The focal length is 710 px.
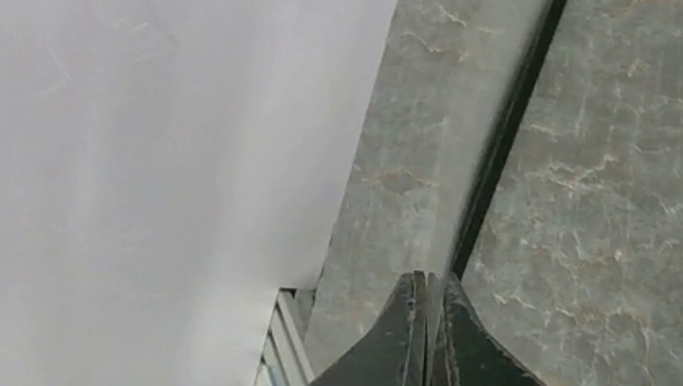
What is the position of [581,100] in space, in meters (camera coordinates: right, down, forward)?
(0.101, -0.039, 0.287)

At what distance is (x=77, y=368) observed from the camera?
63.7cm

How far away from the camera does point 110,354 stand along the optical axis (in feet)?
2.096

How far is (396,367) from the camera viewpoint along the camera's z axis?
0.091m

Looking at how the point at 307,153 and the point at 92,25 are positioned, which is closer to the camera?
the point at 92,25

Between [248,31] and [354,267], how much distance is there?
0.662ft

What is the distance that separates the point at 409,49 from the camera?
45.8 cm

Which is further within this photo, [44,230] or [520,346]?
[44,230]

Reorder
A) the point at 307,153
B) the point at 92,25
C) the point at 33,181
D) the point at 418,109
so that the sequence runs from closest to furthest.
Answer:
the point at 418,109, the point at 92,25, the point at 33,181, the point at 307,153

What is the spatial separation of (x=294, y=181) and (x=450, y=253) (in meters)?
0.267

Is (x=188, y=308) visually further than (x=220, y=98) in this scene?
Yes

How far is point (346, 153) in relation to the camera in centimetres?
61.4

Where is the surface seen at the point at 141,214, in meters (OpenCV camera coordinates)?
(-0.159, 0.017, 0.594)

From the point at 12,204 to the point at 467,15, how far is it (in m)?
0.376

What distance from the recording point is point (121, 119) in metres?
0.560

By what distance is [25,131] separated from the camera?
0.547 m

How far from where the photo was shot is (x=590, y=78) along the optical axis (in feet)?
0.929

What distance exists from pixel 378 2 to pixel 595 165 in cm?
33.3

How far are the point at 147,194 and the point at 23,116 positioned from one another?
10.4 centimetres

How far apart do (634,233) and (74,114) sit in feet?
1.425

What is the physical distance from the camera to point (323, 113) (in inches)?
23.46

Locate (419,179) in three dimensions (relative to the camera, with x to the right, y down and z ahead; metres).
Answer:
(0.048, -0.008, 0.419)

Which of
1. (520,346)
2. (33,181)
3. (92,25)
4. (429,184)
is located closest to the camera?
(520,346)
